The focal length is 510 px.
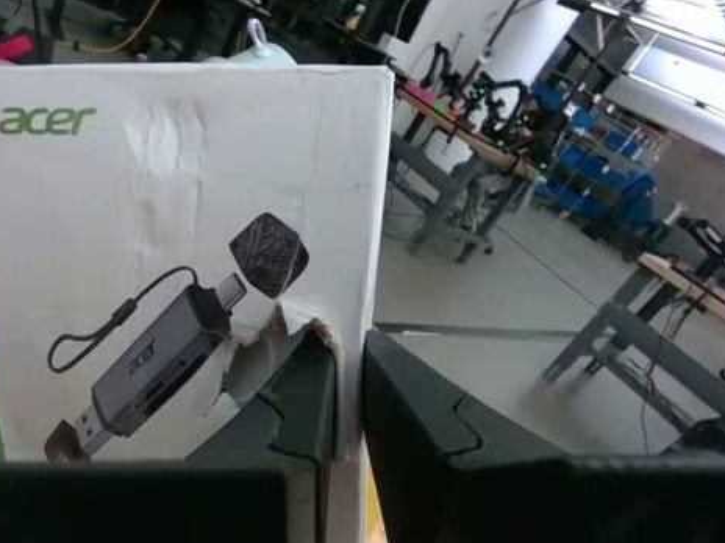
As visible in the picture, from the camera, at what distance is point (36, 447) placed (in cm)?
9.7

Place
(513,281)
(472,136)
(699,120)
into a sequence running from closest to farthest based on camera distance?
(472,136) → (513,281) → (699,120)

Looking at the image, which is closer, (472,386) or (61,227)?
(61,227)

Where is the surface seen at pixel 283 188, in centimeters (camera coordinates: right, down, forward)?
(-1.5, -1.5, 9.3)

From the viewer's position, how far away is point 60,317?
0.312ft

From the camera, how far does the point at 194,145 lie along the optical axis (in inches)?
3.63

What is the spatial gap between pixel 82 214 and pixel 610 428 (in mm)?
3046

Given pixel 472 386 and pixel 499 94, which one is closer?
pixel 472 386

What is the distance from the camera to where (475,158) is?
11.357 feet

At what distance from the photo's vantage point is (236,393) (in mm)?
96

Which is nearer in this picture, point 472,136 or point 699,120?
point 472,136

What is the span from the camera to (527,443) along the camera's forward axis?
2.49 inches

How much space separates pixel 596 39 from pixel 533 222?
5.553 feet

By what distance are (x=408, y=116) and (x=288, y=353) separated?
3840mm

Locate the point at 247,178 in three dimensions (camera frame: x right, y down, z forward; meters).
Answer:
(-0.021, -0.017, 0.093)

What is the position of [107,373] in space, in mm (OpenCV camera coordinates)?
(-51, 20, 96)

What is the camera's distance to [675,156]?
197.92 inches

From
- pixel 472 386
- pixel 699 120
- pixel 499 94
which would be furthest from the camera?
pixel 699 120

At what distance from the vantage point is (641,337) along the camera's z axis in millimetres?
2646

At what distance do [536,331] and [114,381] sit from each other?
3444mm

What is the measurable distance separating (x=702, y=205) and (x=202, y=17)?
15.286 ft

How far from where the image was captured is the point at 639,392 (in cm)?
280.6

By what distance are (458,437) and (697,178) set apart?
18.899 ft
